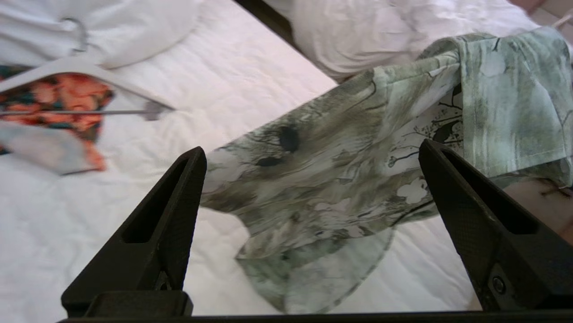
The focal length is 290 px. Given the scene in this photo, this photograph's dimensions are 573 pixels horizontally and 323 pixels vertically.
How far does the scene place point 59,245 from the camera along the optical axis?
0.526m

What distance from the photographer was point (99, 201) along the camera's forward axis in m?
0.587

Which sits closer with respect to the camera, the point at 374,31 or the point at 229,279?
the point at 229,279

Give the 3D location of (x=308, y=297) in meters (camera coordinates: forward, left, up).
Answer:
(0.568, -0.042, -0.258)

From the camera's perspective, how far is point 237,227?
62.2 cm

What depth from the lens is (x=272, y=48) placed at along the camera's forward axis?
0.993 m

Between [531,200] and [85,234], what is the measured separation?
2082 millimetres

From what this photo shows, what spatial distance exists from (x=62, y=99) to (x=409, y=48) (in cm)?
119.5

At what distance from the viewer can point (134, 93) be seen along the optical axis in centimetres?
74.7

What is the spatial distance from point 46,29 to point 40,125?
0.224 meters

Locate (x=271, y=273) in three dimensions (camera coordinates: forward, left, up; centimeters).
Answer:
(56.4, 2.9, -20.9)

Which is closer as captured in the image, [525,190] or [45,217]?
[45,217]

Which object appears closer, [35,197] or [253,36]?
[35,197]

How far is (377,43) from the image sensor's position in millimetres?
1226

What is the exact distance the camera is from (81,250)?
529 mm

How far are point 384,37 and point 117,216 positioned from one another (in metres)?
1.173

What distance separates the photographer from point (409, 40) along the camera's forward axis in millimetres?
1178

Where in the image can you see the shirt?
[336, 180]
